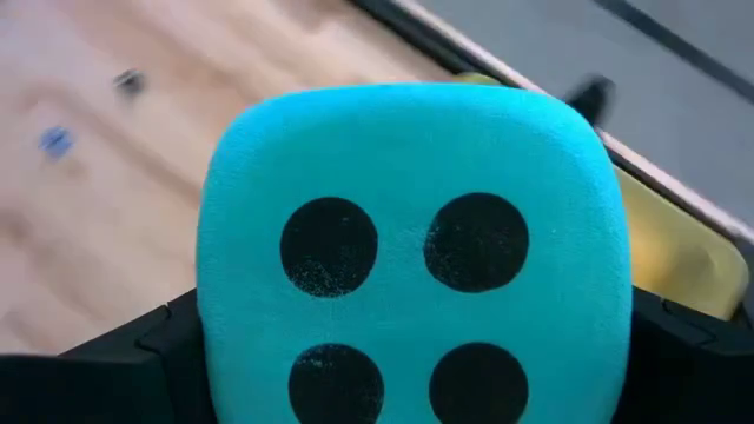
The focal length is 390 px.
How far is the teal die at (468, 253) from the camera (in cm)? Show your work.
True size ≈ 7.6 cm
Edges: (198, 253), (629, 253)
Size in the image = 629 − 198 = 431 px
Depth = focal length × true size ÷ size in the image = 390 × 7.6 ÷ 431 = 6.9 cm
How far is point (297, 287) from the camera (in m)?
0.067
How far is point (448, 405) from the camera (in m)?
0.068
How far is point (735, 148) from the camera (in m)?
1.376
